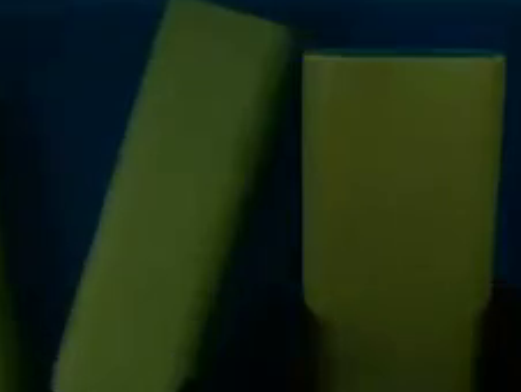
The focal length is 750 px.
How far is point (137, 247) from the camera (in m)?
0.123
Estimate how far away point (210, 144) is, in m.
0.122
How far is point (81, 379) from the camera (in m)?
0.124
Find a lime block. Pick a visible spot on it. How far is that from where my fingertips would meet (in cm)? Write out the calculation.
Where the fingertips would meet: pixel (397, 320), depth ≈ 11.0 cm
Lime block: pixel (404, 183), depth ≈ 9.2 cm
Forward = object depth − fingertip depth = 9.2 − 11.0 = -1.8 cm
Right of the fingertips ≈ -0.1 cm
Down from the fingertips ≈ -2.0 cm
Distance = √(forward² + right² + down²) = √((-1.8)² + (-0.1)² + (-2.0)²) = 2.7 cm
